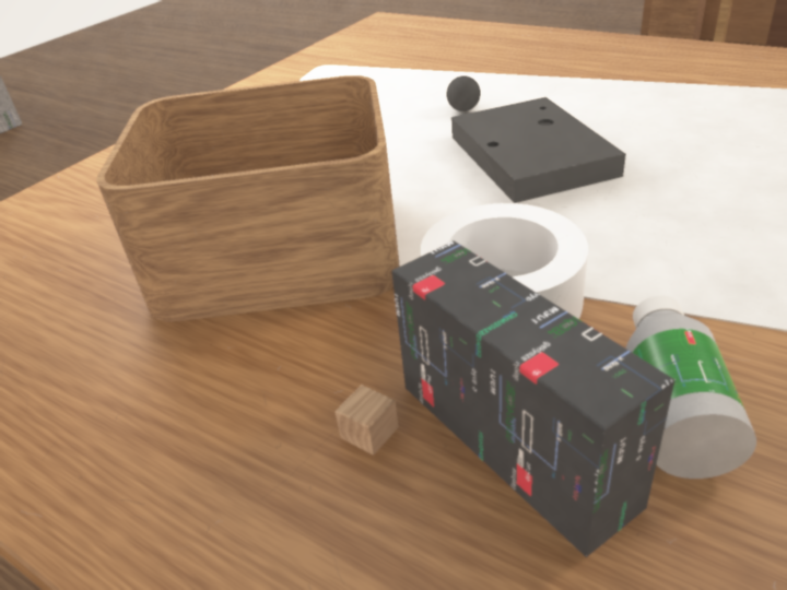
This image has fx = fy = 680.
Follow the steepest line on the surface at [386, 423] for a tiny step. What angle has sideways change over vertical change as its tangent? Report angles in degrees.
0
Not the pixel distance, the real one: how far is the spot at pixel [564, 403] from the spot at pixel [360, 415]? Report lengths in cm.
14
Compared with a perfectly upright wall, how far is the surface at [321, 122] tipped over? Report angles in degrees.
0
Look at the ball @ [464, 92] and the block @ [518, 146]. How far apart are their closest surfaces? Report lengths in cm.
4
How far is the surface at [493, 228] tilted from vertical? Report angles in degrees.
0
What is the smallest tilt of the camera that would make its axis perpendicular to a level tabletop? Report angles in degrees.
53
